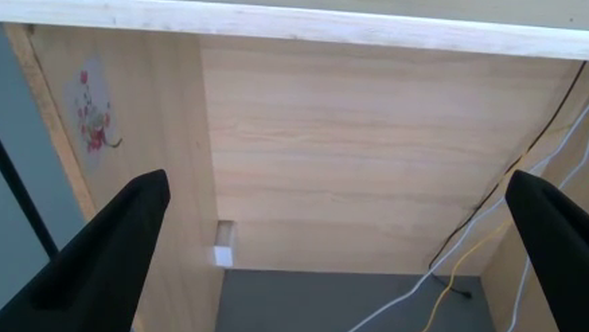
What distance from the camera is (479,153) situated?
956 millimetres

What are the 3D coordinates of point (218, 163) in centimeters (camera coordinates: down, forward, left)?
(-0.3, 97.4, 15.8)

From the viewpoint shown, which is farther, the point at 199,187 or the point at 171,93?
the point at 199,187

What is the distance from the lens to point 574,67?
82.2 cm

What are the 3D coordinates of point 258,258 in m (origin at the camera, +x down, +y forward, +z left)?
(0.248, 1.196, 0.091)

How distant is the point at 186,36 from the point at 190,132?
0.142 meters

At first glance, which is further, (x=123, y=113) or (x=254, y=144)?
(x=254, y=144)

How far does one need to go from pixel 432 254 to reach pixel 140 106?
3.027 ft

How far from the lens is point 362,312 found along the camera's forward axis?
1.154 m

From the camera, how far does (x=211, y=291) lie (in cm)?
103.0

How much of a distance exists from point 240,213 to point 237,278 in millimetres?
228

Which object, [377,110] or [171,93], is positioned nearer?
[171,93]

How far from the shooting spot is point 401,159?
0.968m

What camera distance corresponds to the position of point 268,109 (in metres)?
0.884

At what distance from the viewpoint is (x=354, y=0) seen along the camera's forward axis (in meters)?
0.254

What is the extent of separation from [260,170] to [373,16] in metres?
0.763

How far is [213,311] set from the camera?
1.066m

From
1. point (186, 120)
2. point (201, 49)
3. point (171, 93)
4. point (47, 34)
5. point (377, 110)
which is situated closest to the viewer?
point (47, 34)

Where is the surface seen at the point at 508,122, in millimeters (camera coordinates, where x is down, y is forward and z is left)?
(-84, 904, -429)

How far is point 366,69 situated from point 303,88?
11.9 centimetres

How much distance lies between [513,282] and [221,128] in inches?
30.95

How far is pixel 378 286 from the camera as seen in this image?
1.208 metres

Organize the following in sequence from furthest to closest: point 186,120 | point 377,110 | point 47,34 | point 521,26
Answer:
point 377,110 > point 186,120 > point 47,34 > point 521,26
